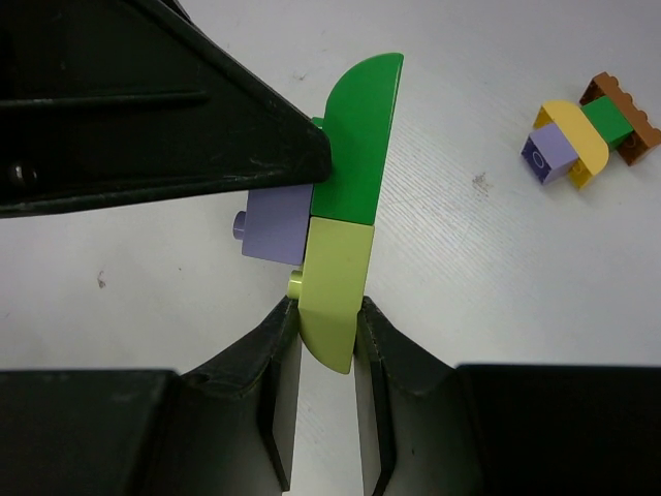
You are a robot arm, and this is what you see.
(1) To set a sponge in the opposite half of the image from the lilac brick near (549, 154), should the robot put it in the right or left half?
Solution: left
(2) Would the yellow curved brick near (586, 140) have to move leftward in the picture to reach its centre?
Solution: yes
